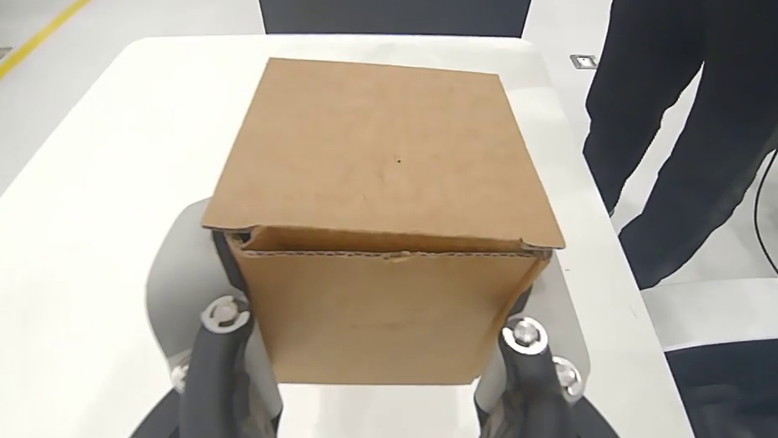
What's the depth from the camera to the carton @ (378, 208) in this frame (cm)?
About 9.2 cm.

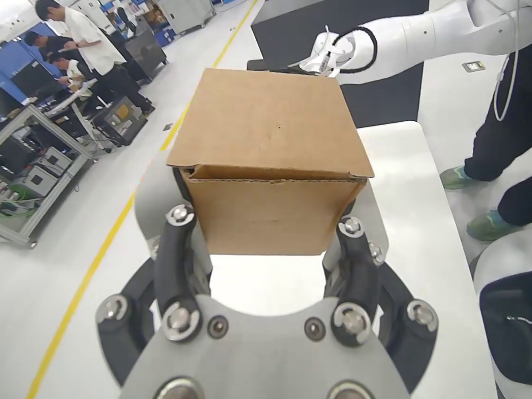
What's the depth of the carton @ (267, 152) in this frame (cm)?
About 9.3 cm.

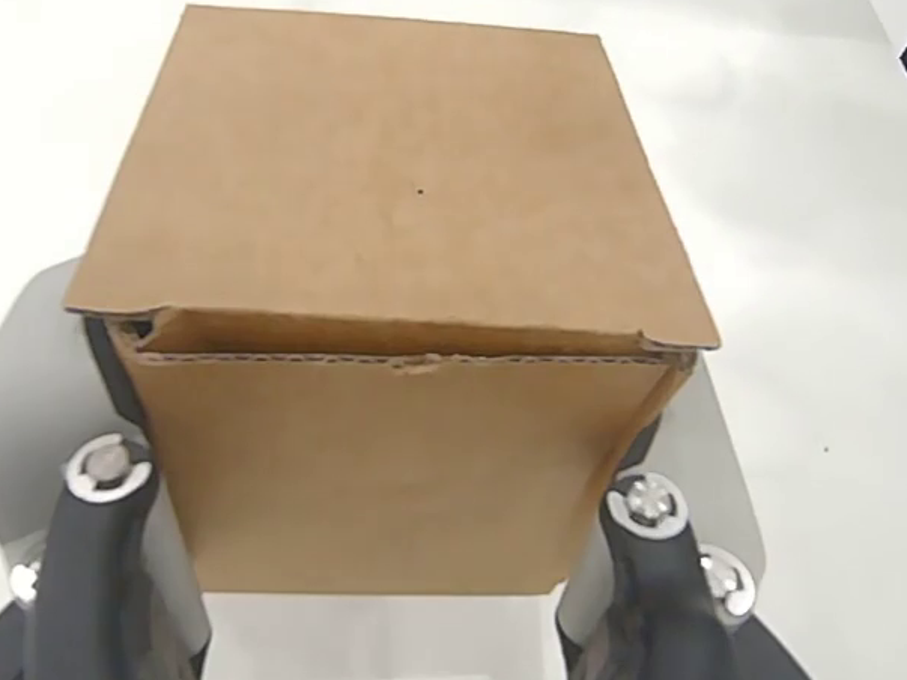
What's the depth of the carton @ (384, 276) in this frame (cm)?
About 9.1 cm.

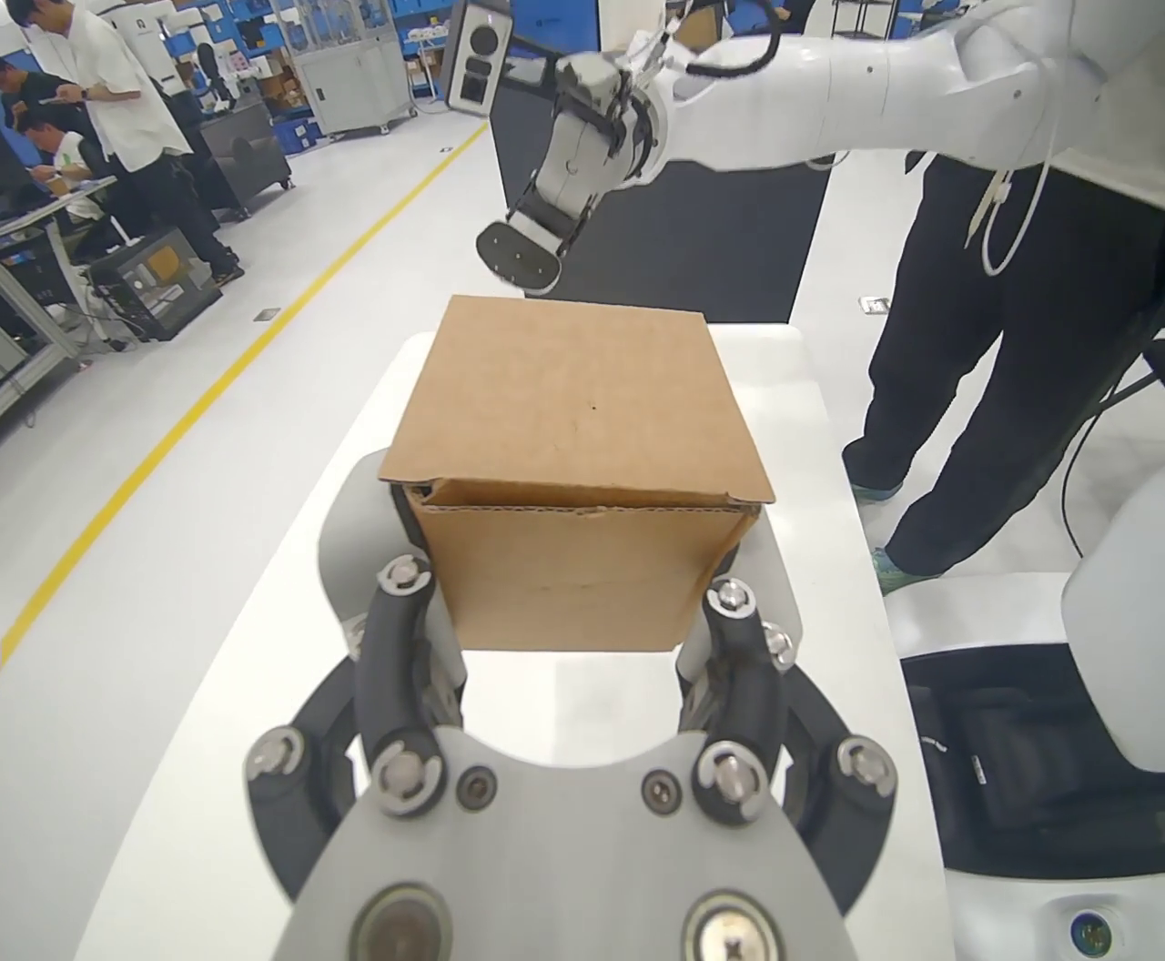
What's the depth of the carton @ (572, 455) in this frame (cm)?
About 9.3 cm.

